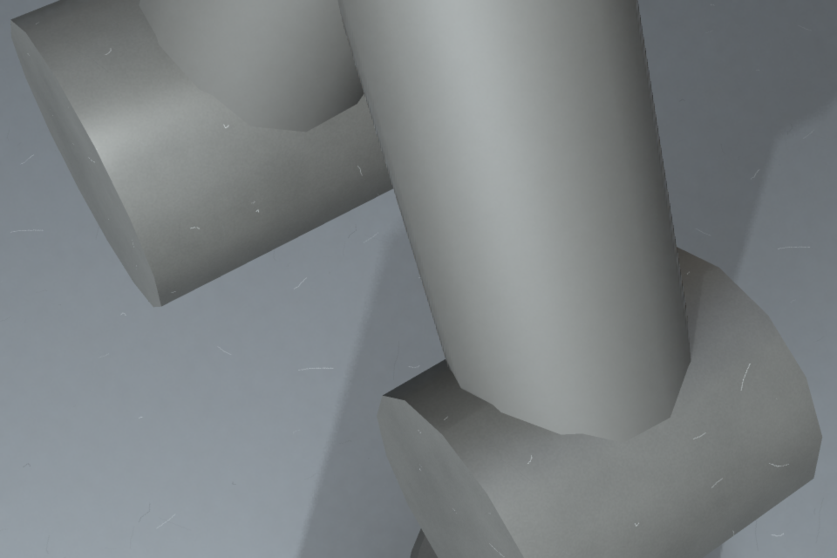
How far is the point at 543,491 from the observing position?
0.335 meters

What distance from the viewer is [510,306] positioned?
0.320m

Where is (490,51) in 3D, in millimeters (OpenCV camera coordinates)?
(18, -58, 276)

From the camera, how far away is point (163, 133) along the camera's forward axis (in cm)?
33.2

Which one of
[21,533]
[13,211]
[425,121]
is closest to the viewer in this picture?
[425,121]

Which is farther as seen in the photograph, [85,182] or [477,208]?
[85,182]

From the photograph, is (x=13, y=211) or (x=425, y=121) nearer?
(x=425, y=121)

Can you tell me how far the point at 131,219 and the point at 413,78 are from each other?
0.340 ft

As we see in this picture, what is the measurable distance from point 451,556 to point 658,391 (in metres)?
0.115

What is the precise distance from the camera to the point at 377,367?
2.068 feet

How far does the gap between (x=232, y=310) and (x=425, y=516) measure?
27.5 cm

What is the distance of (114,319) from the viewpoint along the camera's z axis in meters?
0.652

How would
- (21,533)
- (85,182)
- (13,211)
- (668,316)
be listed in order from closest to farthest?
(668,316) → (85,182) → (21,533) → (13,211)

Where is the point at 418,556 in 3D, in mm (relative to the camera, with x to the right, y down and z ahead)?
(0, 135, 526)

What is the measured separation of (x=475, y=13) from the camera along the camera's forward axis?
0.890 feet

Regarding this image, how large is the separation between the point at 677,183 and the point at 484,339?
41.6cm

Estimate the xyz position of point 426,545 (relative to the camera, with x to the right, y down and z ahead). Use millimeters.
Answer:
(4, 130, 530)

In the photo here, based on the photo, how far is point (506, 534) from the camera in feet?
1.091

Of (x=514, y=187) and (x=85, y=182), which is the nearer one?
(x=514, y=187)

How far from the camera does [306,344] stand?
64.0 centimetres

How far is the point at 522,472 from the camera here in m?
0.335

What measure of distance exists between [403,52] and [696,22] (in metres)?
0.575
